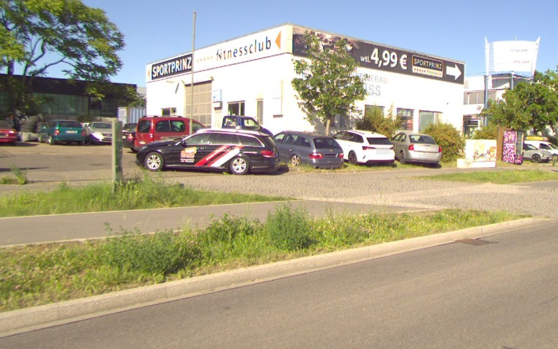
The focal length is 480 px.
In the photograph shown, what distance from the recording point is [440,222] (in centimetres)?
923

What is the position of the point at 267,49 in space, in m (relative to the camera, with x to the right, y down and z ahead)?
(-0.52, -6.03, 24.08)

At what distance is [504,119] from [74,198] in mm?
28779

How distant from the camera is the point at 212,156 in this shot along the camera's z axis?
16.0 m

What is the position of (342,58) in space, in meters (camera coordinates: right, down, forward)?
(2.86, -4.95, 21.08)

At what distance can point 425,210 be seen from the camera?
10.3 m

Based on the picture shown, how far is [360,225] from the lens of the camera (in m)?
8.28

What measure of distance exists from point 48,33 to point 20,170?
25.5 m

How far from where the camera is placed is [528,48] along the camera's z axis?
199 feet

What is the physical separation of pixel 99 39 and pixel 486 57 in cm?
4942

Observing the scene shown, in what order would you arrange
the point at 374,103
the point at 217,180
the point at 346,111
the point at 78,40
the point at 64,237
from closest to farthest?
1. the point at 64,237
2. the point at 217,180
3. the point at 374,103
4. the point at 346,111
5. the point at 78,40

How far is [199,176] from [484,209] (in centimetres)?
805

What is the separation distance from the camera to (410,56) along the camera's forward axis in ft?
91.4

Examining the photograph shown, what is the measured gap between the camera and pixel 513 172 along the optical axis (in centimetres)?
1942

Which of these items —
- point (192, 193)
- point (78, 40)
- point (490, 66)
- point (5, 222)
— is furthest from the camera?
point (490, 66)

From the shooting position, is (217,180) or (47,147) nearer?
(217,180)

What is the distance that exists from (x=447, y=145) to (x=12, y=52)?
95.7 feet

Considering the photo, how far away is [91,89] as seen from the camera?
40682 millimetres

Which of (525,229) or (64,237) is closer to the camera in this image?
(64,237)

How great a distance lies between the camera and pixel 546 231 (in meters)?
8.35

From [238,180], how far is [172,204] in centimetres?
395

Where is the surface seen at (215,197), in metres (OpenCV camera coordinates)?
(-1.34, 0.47, 10.64)
